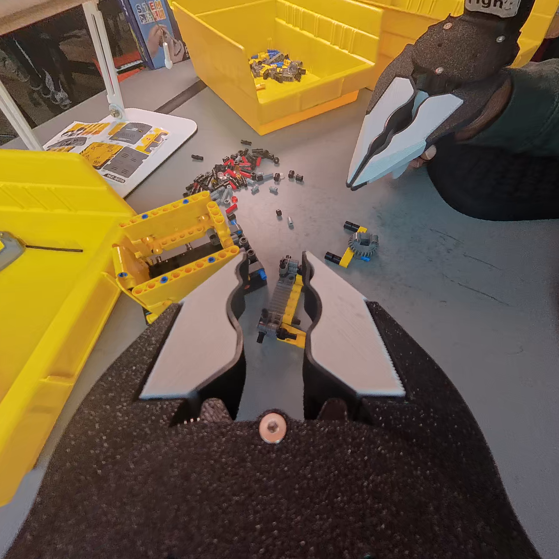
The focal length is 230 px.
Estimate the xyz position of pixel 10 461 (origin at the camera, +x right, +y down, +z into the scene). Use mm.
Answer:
(-149, 101, 130)

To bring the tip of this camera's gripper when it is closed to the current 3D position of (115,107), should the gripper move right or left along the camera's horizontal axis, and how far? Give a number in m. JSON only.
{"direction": "left", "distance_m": 0.248}

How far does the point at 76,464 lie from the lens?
0.162 ft

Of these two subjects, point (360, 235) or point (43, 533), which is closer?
point (43, 533)

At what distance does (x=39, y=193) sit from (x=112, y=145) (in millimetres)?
178

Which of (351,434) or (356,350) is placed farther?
(356,350)

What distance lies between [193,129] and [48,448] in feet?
1.328

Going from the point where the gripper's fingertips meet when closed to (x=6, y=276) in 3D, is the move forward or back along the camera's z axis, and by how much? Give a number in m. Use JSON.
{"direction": "forward", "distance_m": 0.085}

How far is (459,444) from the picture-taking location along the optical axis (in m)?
0.053

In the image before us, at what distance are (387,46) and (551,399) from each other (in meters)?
0.472

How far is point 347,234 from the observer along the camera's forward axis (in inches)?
10.05

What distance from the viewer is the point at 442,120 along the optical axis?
0.621ft

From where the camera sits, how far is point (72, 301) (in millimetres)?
168

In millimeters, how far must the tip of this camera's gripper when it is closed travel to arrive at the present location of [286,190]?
171

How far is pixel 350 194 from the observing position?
11.26 inches

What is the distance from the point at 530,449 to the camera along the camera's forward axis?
0.514 ft

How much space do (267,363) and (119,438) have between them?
5.67 inches

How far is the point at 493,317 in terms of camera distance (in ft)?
0.666

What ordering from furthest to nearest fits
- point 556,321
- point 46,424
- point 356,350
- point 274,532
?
point 556,321 → point 46,424 → point 356,350 → point 274,532

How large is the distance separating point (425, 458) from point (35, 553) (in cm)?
7.1

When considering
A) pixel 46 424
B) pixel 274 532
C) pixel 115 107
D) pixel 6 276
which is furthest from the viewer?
pixel 115 107

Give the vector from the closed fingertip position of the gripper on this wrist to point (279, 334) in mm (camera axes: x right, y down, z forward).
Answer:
(0, 58, 36)

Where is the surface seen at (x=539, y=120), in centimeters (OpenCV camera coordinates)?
(25.7, -15.7, 23.2)

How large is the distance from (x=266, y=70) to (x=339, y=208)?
364 mm

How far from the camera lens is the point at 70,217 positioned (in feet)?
0.710

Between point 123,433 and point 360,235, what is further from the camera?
point 360,235

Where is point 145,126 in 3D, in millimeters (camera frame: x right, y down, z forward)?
(-205, -233, 357)
